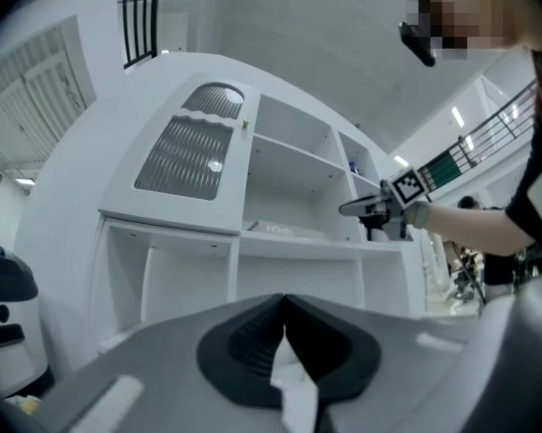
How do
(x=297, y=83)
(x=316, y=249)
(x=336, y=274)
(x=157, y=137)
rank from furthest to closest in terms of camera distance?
1. (x=297, y=83)
2. (x=336, y=274)
3. (x=316, y=249)
4. (x=157, y=137)

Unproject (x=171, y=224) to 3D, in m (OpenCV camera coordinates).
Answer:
(-0.191, 0.014, 0.262)

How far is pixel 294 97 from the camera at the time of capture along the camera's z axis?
1.367 m

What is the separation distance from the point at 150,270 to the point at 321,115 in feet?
5.922

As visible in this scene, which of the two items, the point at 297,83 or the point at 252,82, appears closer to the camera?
the point at 252,82

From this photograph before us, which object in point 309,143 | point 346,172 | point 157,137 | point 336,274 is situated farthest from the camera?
point 309,143

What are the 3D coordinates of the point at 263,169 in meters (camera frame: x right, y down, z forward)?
(-0.030, -0.187, 0.584)

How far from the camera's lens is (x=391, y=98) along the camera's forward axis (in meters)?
3.350

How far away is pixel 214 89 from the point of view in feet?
1.528

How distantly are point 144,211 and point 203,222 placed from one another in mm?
120

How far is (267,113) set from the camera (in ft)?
2.178

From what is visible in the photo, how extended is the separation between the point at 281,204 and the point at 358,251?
375mm

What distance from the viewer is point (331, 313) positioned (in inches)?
2.74

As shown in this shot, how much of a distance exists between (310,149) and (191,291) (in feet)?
3.040

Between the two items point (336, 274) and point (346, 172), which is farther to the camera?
point (336, 274)

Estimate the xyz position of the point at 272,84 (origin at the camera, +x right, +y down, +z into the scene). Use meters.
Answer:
(-0.001, -1.487, 1.375)

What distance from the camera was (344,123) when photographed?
1.490m

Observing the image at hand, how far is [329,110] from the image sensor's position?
1512 millimetres

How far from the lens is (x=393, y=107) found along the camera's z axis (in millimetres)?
3621

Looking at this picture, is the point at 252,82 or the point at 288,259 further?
the point at 252,82

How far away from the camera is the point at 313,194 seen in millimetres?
738

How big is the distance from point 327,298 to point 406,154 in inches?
276.33

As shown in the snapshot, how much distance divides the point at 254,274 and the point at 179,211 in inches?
14.84
